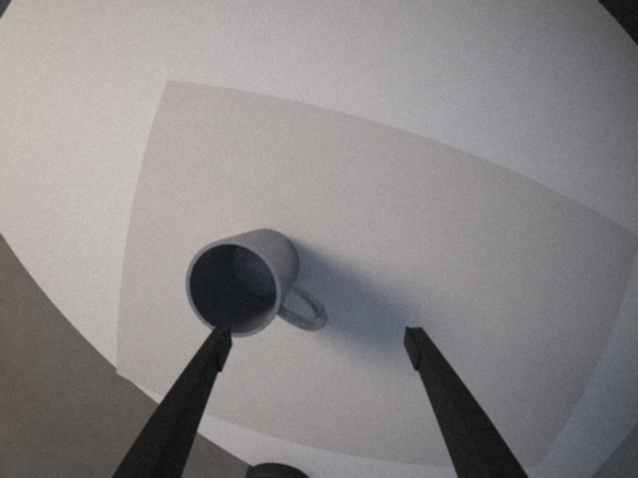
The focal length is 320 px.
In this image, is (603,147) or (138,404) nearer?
(603,147)

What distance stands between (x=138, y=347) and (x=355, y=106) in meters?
0.35

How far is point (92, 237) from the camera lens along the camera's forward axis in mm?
304

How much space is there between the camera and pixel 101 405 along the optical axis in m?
0.48

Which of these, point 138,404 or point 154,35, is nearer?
point 154,35

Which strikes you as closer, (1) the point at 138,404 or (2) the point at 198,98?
(2) the point at 198,98

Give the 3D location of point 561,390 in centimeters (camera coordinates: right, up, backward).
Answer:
(30.6, -19.2, -28.8)

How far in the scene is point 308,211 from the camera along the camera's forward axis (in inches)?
11.21

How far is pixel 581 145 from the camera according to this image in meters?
0.26

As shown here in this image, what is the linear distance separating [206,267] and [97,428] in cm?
52.6

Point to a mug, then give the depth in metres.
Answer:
[249,284], 0.291 metres

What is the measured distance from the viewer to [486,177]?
0.890 feet

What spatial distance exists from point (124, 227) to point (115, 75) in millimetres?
181

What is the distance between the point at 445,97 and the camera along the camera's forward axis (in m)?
0.27

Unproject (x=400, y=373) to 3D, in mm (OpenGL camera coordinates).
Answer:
(82, -137, -296)

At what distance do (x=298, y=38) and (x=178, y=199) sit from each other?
198 millimetres

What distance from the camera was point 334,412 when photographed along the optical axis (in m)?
0.30

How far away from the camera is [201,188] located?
0.946ft
